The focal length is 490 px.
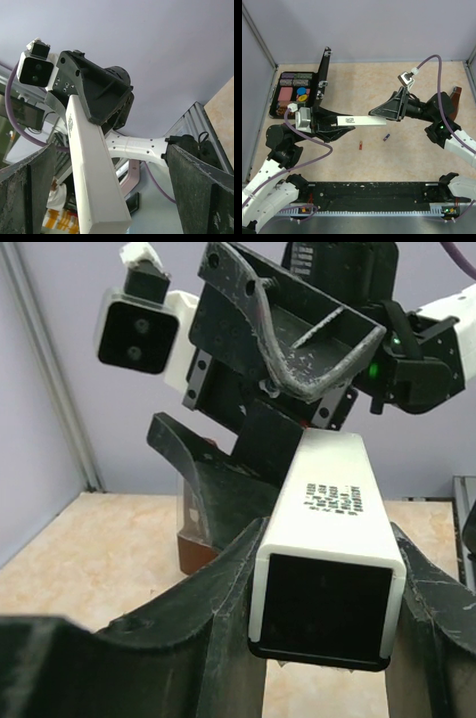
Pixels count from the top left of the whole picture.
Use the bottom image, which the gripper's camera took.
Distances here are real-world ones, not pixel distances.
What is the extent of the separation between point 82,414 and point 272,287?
0.839 meters

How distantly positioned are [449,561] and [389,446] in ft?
0.829

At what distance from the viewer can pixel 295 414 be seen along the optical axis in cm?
27.4

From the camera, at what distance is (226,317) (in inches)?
10.43

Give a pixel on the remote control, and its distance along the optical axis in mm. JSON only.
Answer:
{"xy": [328, 528], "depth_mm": 104}

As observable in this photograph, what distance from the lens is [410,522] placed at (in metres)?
0.758

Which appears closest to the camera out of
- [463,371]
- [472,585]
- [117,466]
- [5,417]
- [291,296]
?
[291,296]

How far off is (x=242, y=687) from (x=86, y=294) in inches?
35.53

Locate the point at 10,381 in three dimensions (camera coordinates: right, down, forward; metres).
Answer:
(-0.375, -0.167, 0.899)

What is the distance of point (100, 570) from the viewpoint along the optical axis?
2.634 ft

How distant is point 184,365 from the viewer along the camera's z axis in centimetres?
31.4

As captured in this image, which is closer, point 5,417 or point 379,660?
point 379,660

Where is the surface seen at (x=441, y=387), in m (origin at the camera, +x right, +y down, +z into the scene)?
(0.149, -0.068, 0.340)

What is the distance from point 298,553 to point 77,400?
0.977 metres

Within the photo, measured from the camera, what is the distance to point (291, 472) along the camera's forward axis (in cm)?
15.0

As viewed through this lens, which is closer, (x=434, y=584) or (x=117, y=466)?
(x=434, y=584)

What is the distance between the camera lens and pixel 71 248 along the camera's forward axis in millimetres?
847

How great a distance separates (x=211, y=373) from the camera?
29.5cm
